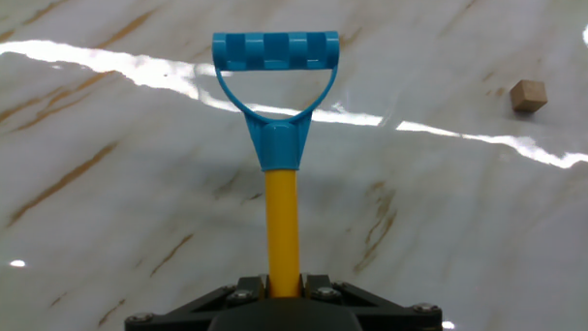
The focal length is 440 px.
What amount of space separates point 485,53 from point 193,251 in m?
0.301

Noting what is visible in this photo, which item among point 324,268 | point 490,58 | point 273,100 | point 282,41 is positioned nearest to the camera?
point 282,41

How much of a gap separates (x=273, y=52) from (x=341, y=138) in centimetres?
17.4

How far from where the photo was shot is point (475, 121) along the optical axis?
1.196 ft

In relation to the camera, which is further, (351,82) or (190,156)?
(351,82)

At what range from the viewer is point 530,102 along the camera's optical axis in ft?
1.179

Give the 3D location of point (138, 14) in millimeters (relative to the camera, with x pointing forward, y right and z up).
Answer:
(372, -133, 129)

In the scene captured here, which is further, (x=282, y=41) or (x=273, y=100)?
(x=273, y=100)

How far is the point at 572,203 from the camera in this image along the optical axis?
34.6cm

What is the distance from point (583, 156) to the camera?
0.362 metres

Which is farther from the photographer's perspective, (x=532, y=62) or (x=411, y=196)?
(x=532, y=62)

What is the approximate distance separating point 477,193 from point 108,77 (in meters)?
0.303

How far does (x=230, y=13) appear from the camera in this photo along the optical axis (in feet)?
1.252

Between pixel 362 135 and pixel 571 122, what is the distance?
0.181m

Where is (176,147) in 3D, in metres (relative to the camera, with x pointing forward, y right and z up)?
(0.332, -0.089, 0.014)

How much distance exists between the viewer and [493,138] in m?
0.360

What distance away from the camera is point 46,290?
0.288m

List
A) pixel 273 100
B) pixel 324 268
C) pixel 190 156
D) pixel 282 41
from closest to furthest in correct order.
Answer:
pixel 282 41 < pixel 324 268 < pixel 190 156 < pixel 273 100

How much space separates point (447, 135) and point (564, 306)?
0.489ft

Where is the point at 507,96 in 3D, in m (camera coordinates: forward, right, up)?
(0.377, 0.182, 0.059)

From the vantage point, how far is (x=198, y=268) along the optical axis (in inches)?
11.88

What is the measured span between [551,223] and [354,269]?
15.9cm

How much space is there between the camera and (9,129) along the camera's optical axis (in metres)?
0.325
